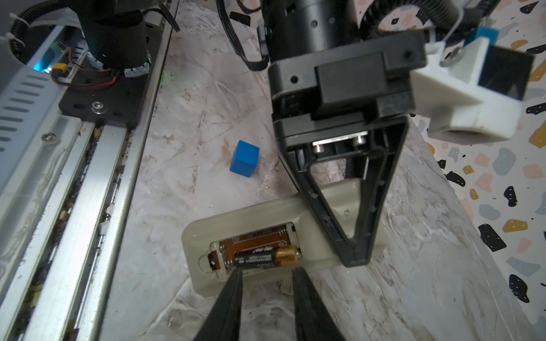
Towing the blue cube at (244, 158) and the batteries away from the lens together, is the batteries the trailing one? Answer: yes
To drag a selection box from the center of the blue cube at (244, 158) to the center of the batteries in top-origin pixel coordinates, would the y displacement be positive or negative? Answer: positive
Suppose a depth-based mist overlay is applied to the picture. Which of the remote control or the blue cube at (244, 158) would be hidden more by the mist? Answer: the blue cube
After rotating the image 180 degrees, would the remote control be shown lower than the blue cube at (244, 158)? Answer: no
